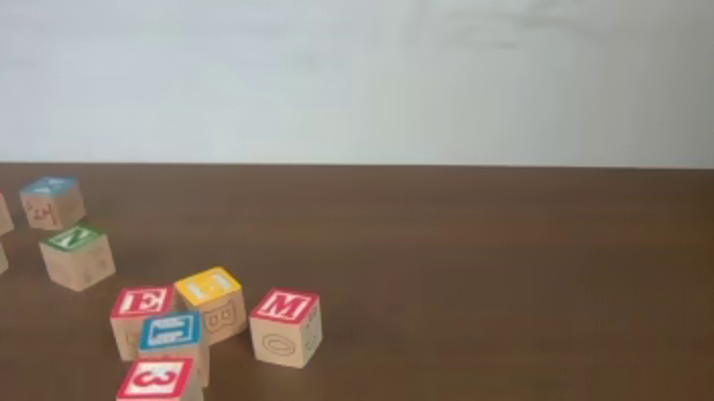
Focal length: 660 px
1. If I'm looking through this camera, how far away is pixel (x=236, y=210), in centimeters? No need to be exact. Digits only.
56
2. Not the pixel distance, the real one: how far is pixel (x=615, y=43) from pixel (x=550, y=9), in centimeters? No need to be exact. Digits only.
7
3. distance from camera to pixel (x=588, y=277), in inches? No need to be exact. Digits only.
18
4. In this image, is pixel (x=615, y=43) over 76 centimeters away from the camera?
No.
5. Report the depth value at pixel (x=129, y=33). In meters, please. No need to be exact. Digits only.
0.61
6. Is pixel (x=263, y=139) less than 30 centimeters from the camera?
No.
